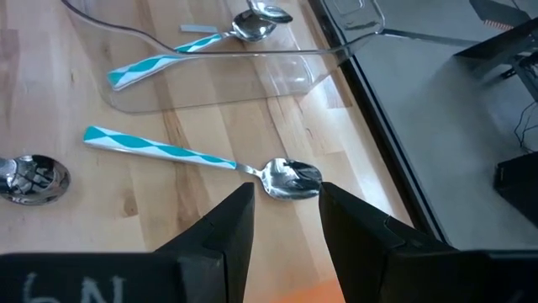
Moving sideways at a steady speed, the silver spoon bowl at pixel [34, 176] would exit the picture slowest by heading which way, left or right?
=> right
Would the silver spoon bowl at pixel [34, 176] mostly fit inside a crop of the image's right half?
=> no
